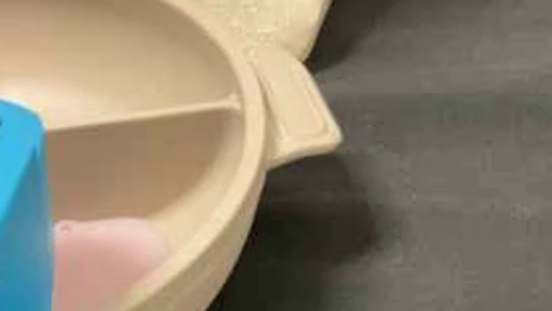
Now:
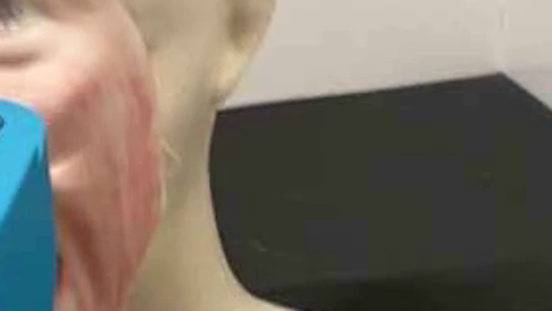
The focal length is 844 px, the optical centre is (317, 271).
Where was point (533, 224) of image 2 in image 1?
out of view
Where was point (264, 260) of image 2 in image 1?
out of view
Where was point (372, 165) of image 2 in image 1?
out of view
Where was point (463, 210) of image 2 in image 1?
out of view
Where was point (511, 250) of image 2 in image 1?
out of view
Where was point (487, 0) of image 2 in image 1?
out of view
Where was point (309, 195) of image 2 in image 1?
out of view
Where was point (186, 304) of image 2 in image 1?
out of view
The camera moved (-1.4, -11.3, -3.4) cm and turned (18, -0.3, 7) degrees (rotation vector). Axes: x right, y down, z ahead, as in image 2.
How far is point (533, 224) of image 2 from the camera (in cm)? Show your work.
Same point in image 1: out of view, so can't triangulate
Estimated depth ≈ 64.0 cm
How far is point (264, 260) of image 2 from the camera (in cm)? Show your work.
Same point in image 1: out of view, so can't triangulate
Estimated depth ≈ 63.9 cm
